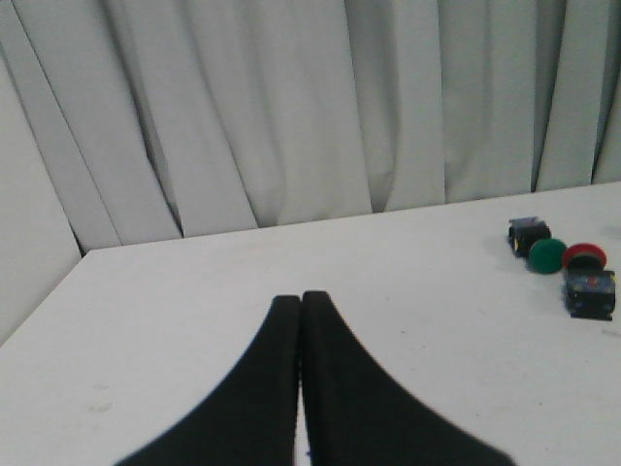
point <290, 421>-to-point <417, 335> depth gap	14.4 inches
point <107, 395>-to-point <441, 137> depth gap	7.8 inches
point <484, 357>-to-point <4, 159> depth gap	7.1 inches
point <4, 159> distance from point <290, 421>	25.1 inches
